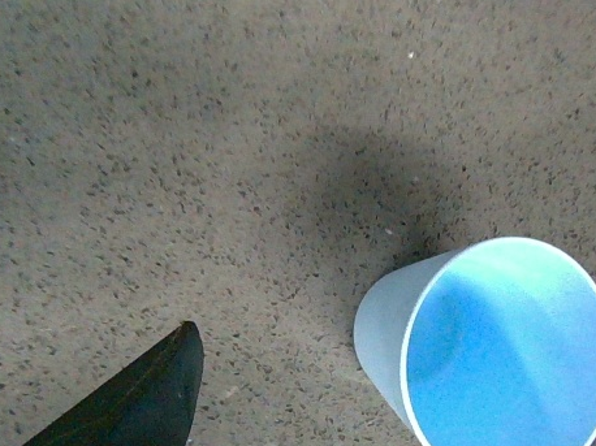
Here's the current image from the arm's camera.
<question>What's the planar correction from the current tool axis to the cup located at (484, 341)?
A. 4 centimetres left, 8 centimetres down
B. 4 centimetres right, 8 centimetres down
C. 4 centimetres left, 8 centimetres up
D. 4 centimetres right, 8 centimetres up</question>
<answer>B. 4 centimetres right, 8 centimetres down</answer>
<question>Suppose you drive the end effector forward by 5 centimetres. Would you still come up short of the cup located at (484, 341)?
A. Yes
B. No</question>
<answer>A. Yes</answer>
